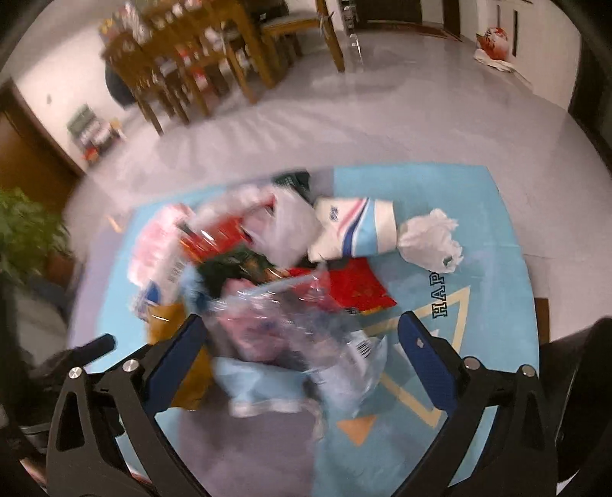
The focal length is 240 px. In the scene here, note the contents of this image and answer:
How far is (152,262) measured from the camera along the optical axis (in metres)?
0.275

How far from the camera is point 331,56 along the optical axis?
4.560 feet

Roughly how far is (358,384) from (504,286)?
19.7 cm

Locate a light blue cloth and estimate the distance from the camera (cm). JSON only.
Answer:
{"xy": [264, 386], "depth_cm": 17.0}

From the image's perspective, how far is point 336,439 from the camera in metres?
0.175

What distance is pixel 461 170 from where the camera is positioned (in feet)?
0.907

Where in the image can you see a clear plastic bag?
(291, 337)

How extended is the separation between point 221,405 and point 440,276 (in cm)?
28.2

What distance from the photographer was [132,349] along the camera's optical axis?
26.9 centimetres

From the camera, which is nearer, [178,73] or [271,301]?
[271,301]

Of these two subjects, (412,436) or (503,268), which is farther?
(503,268)

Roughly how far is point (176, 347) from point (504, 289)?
30.1cm

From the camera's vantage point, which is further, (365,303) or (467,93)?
(467,93)

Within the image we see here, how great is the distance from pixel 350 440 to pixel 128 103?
2.762 meters

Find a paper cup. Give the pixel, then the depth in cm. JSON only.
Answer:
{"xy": [352, 229], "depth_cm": 23.4}

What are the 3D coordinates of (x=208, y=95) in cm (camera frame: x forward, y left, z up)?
(155.4, 80.4, 130.3)

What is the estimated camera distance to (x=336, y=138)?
2.754ft

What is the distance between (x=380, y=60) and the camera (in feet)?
3.948

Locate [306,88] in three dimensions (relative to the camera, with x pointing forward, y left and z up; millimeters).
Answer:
(1135, -19, 936)

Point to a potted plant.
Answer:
(27, 237)

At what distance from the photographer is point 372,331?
21.8 cm
